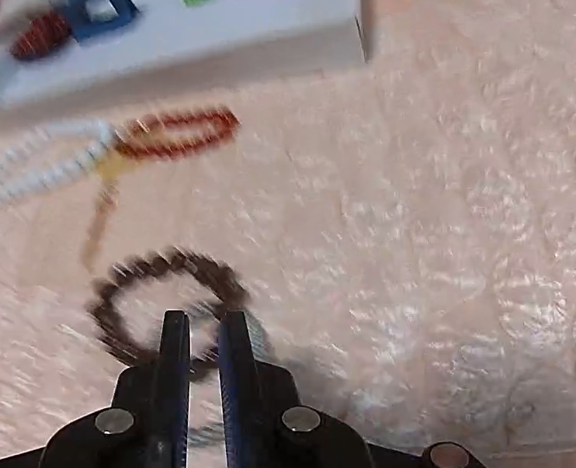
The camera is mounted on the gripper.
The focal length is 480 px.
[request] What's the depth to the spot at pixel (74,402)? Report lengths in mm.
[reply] Roughly 180 millimetres.
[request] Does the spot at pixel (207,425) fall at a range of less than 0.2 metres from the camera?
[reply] yes
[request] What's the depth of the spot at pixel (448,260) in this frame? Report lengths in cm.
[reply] The spot at pixel (448,260) sits about 17.9 centimetres away.
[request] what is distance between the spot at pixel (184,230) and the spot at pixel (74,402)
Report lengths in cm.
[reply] approx 9.4 centimetres
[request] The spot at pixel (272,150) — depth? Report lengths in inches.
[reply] The depth is 9.4 inches.
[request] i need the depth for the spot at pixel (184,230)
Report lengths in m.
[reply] It's roughly 0.222 metres from the lens.
